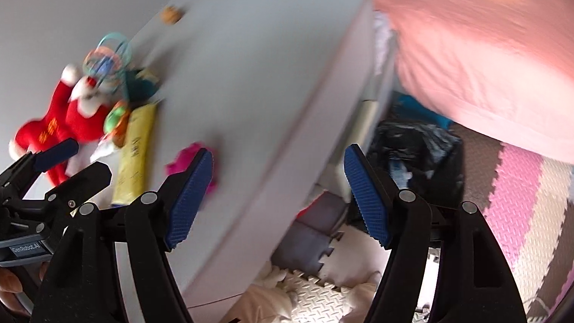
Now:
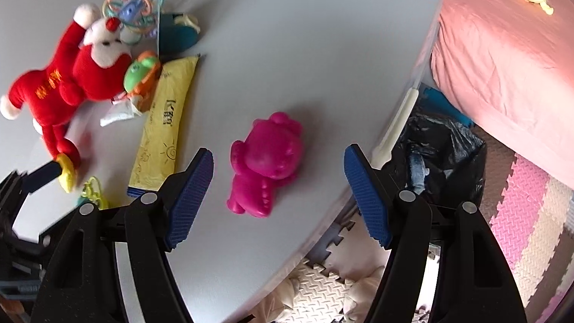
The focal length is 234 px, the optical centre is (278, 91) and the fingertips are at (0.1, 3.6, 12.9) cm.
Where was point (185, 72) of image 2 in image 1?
[148, 115]
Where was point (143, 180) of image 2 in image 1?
[121, 197]
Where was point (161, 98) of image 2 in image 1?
[131, 136]
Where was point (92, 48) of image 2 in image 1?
[79, 100]
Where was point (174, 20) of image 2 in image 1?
[136, 75]
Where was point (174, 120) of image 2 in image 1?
[141, 152]
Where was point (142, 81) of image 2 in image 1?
[117, 125]
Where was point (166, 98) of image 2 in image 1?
[135, 136]
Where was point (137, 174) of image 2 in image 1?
[117, 193]
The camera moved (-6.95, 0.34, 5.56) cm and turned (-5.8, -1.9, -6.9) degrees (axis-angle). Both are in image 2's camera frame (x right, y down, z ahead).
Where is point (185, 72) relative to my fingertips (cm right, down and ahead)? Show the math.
Same point in image 1: (148, 115)
Lens distortion: too large to triangulate
Estimated depth ≈ 21.2 cm
Right of the camera ≈ -9.0 cm
Down from the camera ≈ -1.8 cm
From the fingertips = (right, down, depth) - fingertips = (-9.0, -1.8, 21.2) - (0.1, 3.6, 12.9) = (-9.1, -5.4, 8.3) cm
Would closing now pinch that exact spot? no
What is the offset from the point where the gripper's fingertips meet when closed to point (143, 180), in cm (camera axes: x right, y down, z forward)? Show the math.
Same point in image 1: (121, 197)
Lens distortion: too large to triangulate
Estimated depth ≈ 15.8 cm
Right of the camera ≈ -11.0 cm
Down from the camera ≈ 7.3 cm
From the fingertips = (right, down, depth) - fingertips = (-11.0, 7.3, 15.8) - (0.1, 3.6, 12.9) = (-11.1, 3.7, 2.9) cm
Would closing now pinch that exact spot? no
